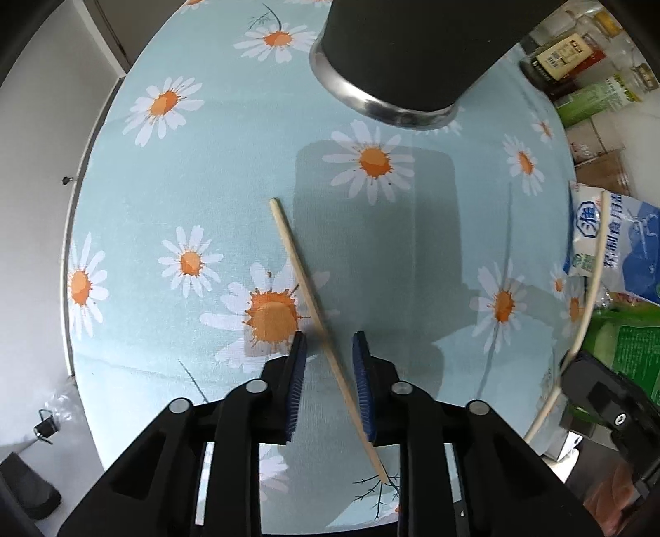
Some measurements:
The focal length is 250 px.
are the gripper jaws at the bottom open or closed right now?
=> open
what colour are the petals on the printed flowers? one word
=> white
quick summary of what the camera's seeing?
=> A black two-jaw gripper is over a round table with a daisy-print cloth, with a thin wooden stick lying on it, a dark cylinder at the top and bottles and packets off to the right.
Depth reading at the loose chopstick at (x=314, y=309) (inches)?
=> 5.2 inches.
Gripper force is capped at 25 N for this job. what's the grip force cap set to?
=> The grip force cap is 25 N.
